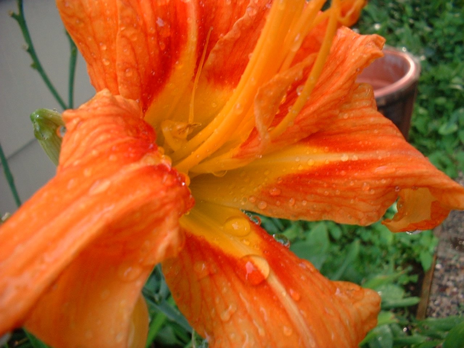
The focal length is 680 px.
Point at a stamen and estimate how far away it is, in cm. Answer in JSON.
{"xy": [198, 77], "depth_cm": 20.2}
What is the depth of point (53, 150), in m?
0.182
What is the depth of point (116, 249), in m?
0.161
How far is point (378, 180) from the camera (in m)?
0.190
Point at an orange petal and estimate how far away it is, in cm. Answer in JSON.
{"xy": [313, 109], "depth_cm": 19.4}
